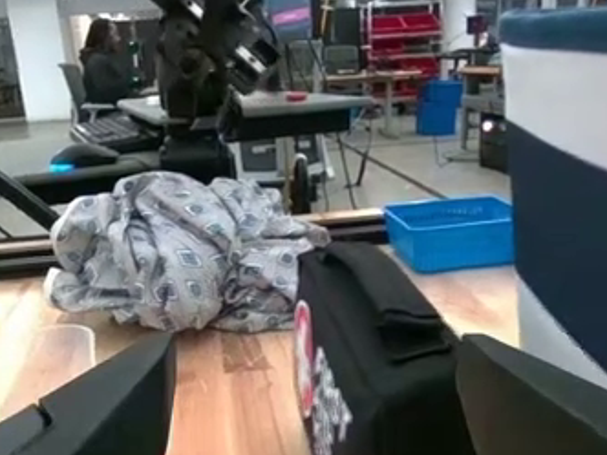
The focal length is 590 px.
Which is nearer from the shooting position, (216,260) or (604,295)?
(604,295)

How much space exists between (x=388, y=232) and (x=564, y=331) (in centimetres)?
54.1

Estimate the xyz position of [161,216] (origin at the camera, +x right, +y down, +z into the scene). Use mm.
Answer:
(-134, -10, 554)

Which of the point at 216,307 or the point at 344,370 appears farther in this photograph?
the point at 216,307

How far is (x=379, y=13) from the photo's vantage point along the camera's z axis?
190.78 inches

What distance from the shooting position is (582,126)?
0.611ft

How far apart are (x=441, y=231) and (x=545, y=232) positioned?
1.435 feet

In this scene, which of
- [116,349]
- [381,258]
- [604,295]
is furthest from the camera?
[116,349]

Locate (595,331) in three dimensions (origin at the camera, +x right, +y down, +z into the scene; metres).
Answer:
(0.097, 0.035, 0.203)

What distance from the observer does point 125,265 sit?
52.9cm

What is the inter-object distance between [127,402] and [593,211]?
0.532ft

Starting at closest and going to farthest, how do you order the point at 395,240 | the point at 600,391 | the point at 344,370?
the point at 600,391 → the point at 344,370 → the point at 395,240

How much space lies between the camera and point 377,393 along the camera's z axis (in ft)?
0.767

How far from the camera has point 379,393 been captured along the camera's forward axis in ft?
0.767

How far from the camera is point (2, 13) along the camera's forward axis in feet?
14.895

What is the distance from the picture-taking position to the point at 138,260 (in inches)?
20.74

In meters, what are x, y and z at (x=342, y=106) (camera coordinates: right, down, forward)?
(0.082, -0.257, 1.292)

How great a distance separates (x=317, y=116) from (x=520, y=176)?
3.394 ft

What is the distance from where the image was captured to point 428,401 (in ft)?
0.768

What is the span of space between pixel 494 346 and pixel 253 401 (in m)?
0.367

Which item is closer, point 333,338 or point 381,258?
point 333,338

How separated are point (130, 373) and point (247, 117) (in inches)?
44.81

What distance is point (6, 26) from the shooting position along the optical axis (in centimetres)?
457.1
